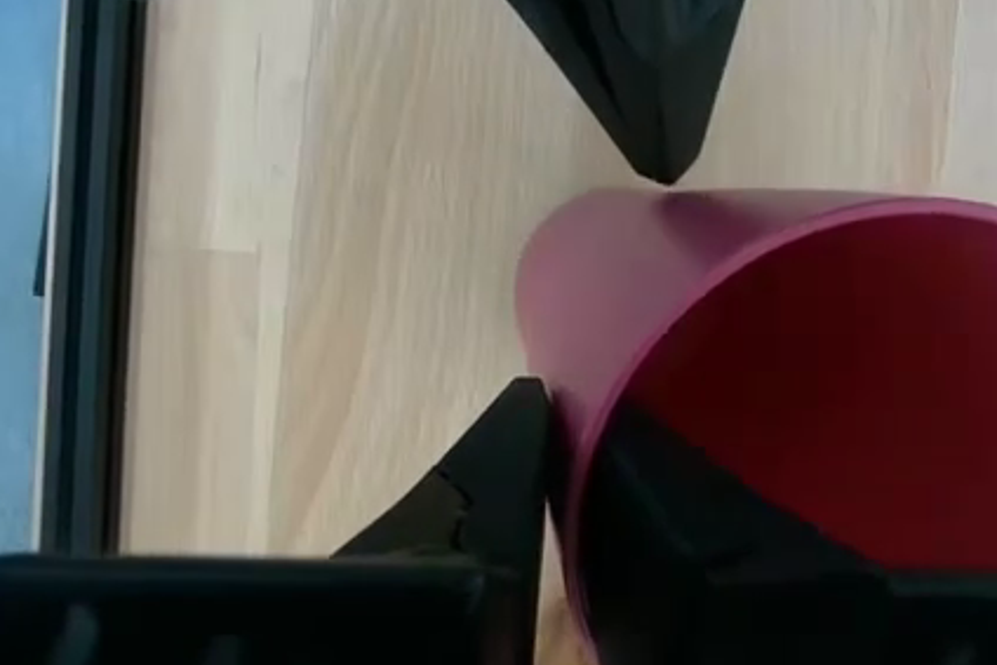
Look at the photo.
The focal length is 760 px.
For this image, determine the depth of the magenta cup at (894, 351).
13.3 cm.
The magenta cup at (894, 351) — left of the gripper or not?
No.
